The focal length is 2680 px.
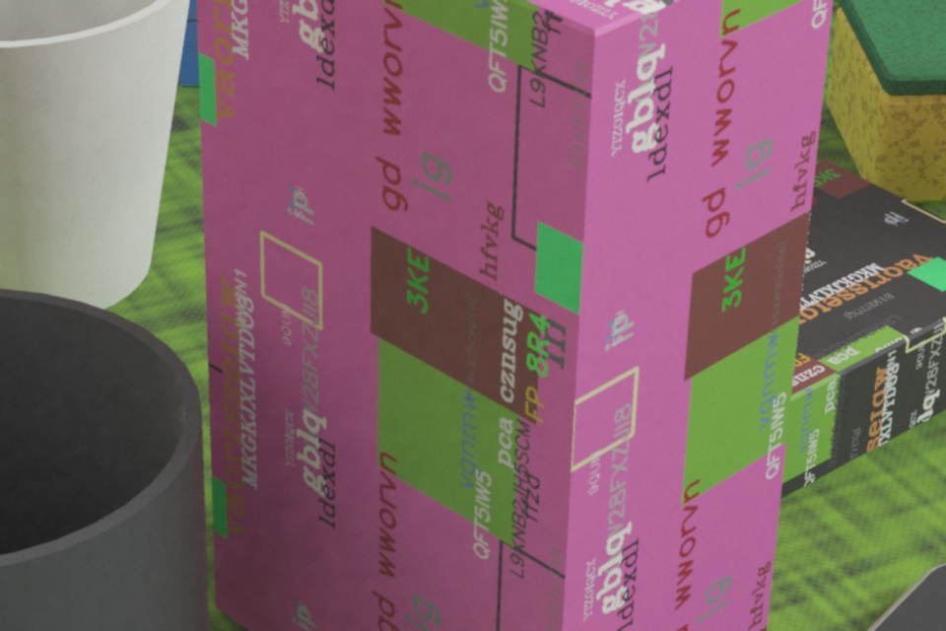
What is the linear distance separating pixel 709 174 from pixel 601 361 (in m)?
0.037

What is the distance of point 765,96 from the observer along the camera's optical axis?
0.465m

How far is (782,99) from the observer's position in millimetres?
469

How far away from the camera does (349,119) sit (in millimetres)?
475

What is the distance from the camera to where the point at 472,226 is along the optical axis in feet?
1.513

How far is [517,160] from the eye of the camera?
44.6 centimetres

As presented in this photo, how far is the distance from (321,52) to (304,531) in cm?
10.8

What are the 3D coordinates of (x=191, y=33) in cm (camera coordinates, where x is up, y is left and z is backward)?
(8.1, 8.1, -76.7)

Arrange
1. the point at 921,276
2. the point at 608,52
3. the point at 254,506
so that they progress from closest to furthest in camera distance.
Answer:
1. the point at 608,52
2. the point at 254,506
3. the point at 921,276

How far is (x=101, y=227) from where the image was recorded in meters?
0.653

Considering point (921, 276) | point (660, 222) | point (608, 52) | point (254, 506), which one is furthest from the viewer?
point (921, 276)

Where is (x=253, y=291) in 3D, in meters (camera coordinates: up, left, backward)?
(0.005, 0.042, -0.515)

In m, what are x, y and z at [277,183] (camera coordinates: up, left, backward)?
(0.024, 0.036, -0.497)

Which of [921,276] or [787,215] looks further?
[921,276]

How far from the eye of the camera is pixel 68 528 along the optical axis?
0.537m

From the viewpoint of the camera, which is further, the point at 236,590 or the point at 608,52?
the point at 236,590

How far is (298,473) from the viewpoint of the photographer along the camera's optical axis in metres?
0.527

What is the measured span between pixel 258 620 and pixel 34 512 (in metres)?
0.053

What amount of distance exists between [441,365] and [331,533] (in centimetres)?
6.0

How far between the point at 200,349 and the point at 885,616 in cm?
18.9

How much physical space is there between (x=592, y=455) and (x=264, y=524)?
0.098m

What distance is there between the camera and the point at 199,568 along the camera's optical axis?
0.485 metres
